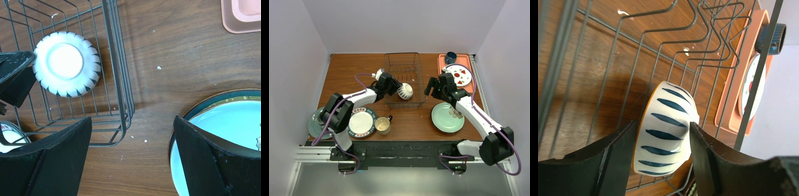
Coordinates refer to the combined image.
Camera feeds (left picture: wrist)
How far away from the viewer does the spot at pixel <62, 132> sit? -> 0.102 metres
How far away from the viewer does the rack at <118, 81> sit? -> 0.187 metres
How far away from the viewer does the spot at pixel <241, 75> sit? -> 0.234 metres
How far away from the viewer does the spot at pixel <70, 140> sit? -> 0.099 metres
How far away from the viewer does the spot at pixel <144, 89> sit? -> 0.289 metres
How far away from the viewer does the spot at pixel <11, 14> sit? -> 0.377 metres
